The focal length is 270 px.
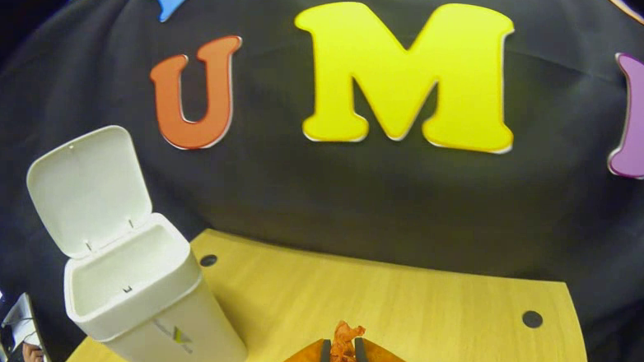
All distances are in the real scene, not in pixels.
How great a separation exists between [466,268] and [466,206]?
201mm

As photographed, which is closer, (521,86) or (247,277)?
(521,86)

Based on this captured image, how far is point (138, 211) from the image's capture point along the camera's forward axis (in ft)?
1.163

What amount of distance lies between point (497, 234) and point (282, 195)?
44.7 cm

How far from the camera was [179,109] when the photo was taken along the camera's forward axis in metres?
0.565

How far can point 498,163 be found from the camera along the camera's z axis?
35.7 cm

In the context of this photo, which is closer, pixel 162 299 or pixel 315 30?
pixel 162 299

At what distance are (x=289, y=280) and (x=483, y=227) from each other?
17.15 inches

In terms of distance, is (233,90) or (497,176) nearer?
(497,176)

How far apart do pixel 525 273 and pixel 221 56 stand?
87.1 centimetres

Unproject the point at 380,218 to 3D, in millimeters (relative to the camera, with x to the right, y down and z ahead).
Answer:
(114, 81, 496)

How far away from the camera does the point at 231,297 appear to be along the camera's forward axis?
509 millimetres

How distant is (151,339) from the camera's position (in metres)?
0.212

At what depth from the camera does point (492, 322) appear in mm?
364

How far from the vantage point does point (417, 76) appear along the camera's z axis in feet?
1.197

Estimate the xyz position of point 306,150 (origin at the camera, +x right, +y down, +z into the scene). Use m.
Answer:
(-0.028, -0.064, 0.484)

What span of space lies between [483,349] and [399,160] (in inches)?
16.63

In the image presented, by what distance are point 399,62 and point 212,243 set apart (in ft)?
2.307

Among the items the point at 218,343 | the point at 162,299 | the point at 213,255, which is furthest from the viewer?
the point at 213,255

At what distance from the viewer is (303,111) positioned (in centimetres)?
45.9

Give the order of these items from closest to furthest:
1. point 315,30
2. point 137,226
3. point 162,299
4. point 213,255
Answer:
point 162,299, point 137,226, point 315,30, point 213,255

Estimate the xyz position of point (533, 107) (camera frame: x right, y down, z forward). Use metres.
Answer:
(0.322, -0.155, 0.301)

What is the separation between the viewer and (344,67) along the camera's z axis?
0.404 m
